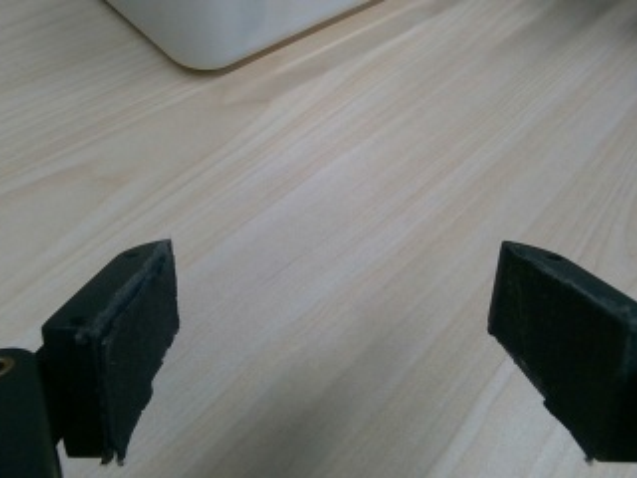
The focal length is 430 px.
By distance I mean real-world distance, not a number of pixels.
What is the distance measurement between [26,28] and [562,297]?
274mm

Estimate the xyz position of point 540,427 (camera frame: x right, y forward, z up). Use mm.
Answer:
(74, 148, -63)

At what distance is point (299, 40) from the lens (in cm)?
24.3

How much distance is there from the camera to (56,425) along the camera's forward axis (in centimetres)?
6.5

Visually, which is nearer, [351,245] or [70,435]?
[70,435]

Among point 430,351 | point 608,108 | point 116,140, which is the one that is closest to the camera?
point 430,351

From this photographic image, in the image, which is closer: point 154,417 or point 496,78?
point 154,417

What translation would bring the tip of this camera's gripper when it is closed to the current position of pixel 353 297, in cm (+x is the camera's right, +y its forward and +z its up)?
(0.9, 5.0, -1.5)

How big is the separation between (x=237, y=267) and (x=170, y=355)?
0.04m

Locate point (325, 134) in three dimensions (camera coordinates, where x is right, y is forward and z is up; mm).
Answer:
(3, 207, 50)

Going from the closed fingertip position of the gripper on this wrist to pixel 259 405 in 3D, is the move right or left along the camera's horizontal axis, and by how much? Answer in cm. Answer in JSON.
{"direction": "left", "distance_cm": 2.3}

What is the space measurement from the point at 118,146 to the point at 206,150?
0.126ft

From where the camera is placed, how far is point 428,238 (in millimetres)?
183

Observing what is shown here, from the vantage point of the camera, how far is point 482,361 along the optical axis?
0.16 m

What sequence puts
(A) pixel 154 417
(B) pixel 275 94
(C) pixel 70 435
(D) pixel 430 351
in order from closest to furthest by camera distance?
1. (C) pixel 70 435
2. (A) pixel 154 417
3. (D) pixel 430 351
4. (B) pixel 275 94

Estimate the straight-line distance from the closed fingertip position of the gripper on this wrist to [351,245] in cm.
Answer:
6.3

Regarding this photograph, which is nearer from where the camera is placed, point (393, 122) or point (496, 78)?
point (393, 122)

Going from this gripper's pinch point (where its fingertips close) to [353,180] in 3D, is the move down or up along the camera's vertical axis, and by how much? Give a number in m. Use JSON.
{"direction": "up", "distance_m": 0.034}

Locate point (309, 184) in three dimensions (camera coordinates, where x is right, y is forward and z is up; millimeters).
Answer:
(-4, 190, 24)

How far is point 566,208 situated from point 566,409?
5.90 inches

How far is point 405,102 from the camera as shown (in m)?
0.23

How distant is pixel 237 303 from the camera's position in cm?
15.6

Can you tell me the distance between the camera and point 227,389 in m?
0.14

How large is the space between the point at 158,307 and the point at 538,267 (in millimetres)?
74

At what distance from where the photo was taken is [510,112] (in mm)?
233

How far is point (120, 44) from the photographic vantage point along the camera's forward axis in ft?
0.73
